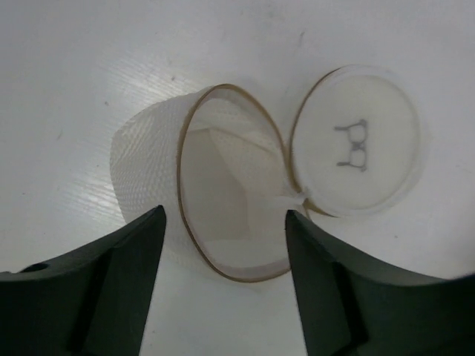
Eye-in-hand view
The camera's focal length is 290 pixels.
Which direction and how far sideways to align the fingertips with the round lid at column 357, row 137? A rough figure will do. Use a full sentence.
Answer: The TCP must translate sideways to align with the round lid at column 357, row 137, by 5 inches to the right.
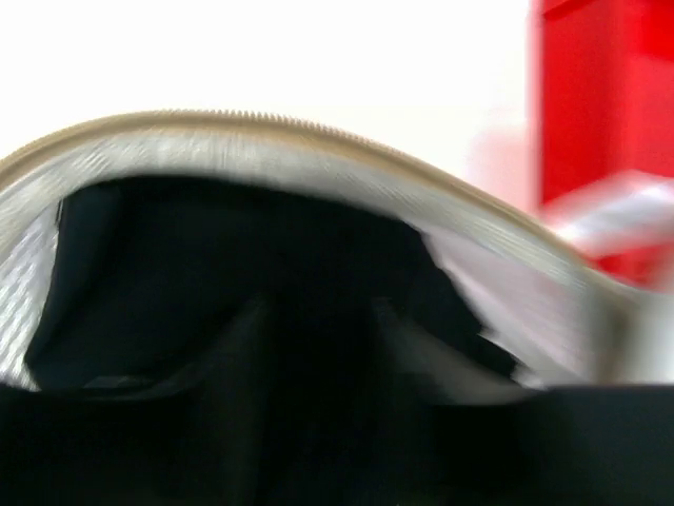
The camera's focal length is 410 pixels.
Which direction and how far sideways to align the fingertips with the red rectangular bin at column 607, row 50? A rough figure will do. Use a full sentence.
Answer: The TCP must translate sideways to align with the red rectangular bin, by 7 inches to the right.
